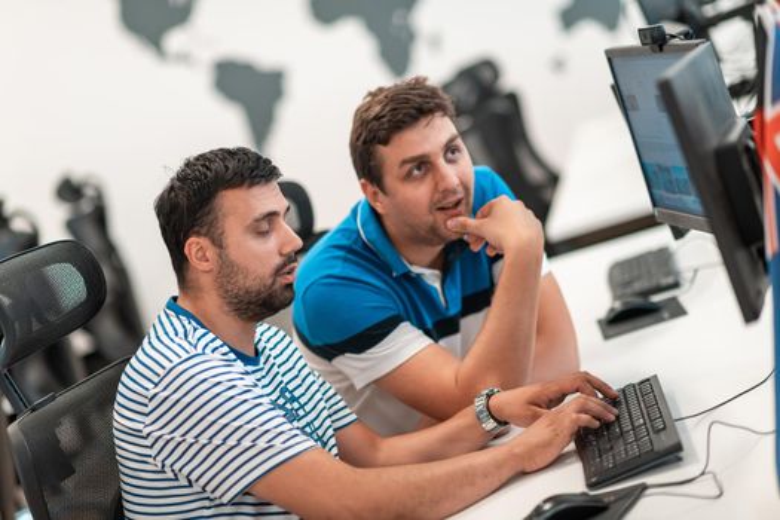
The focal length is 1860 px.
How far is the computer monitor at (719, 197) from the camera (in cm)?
203.2
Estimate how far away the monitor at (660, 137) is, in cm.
271.9
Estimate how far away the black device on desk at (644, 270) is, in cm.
323.1
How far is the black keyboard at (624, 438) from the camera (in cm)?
237.3
